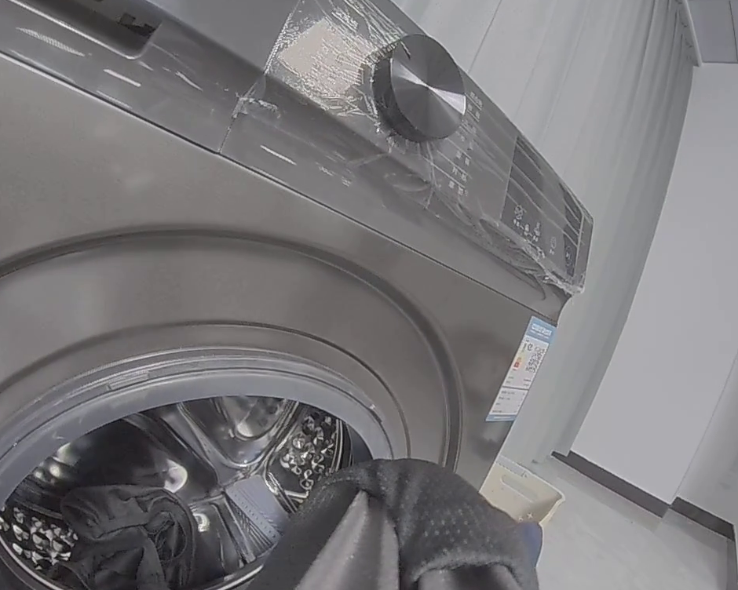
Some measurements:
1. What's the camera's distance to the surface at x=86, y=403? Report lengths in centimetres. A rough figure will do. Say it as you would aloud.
seventeen centimetres
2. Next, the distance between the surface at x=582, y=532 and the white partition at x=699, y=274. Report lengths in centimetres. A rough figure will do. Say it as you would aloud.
one hundred sixty-seven centimetres
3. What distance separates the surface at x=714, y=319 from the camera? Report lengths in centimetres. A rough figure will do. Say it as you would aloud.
one hundred ninety centimetres
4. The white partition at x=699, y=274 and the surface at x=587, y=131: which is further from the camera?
the white partition at x=699, y=274
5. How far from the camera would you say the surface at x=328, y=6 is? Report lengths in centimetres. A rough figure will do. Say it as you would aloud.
seventeen centimetres
